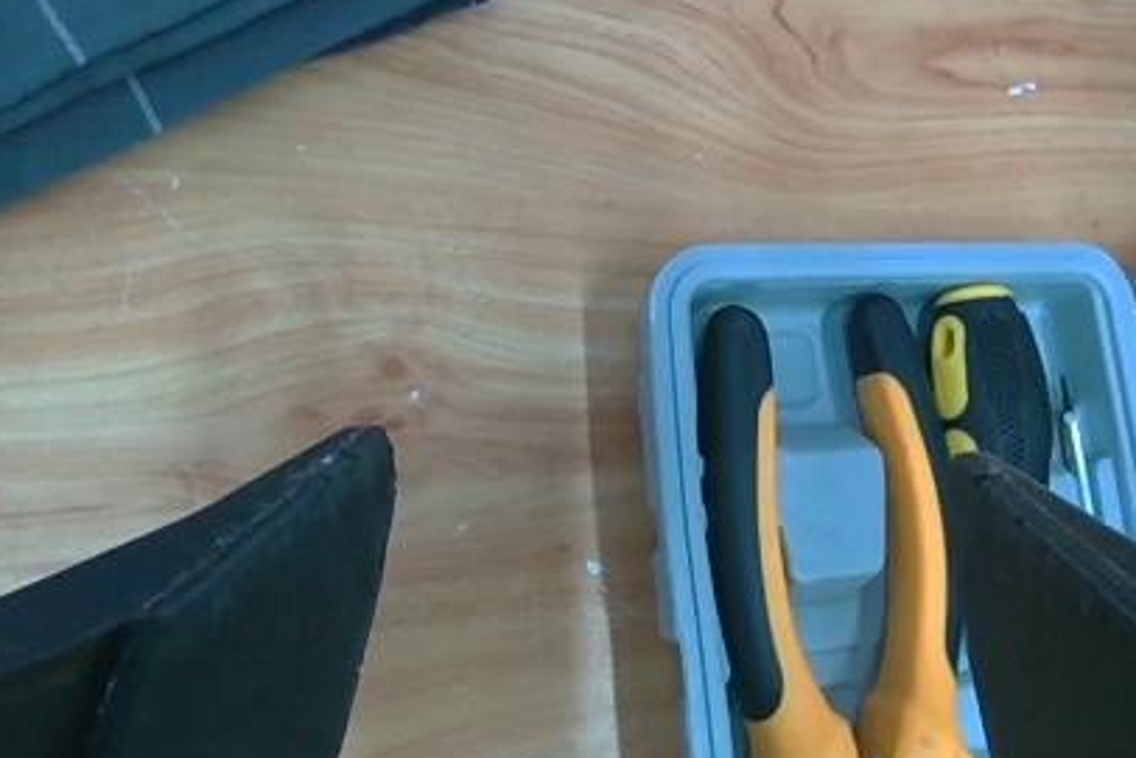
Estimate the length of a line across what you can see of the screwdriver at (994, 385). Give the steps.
True size ≈ 2.6 cm
Endpoints: (932, 396), (1045, 377)
Size in pixels = sqrt((1045 - 932)^2 + (396 - 377)^2) = 115 px
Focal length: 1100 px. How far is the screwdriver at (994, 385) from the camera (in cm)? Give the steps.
Depth = focal length * true size / size in pixels = 1100 * 2.6 / 115 = 24.9 cm
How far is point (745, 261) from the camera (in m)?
0.225
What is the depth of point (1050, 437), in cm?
24.0
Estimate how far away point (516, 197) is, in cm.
23.7
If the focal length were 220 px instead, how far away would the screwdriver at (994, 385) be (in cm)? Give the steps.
Depth = focal length * true size / size in pixels = 220 * 2.6 / 115 = 5.0 cm
